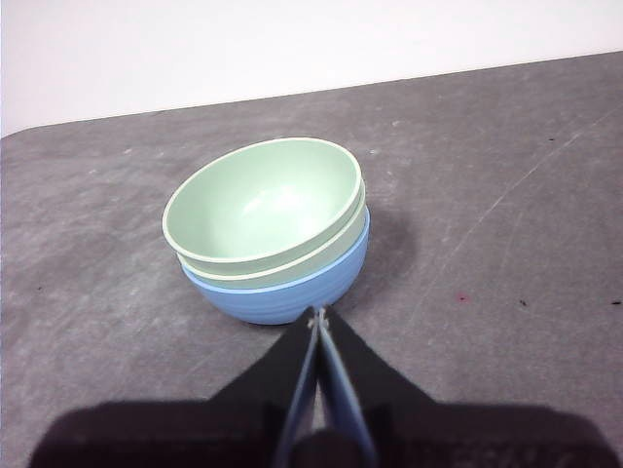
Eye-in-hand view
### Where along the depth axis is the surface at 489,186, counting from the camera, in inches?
roughly 15.9 inches

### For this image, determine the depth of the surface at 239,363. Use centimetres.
roughly 28.8 centimetres

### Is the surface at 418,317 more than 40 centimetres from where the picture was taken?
no

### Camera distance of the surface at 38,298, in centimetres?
roughly 39.4 centimetres

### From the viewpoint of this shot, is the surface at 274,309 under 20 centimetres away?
no

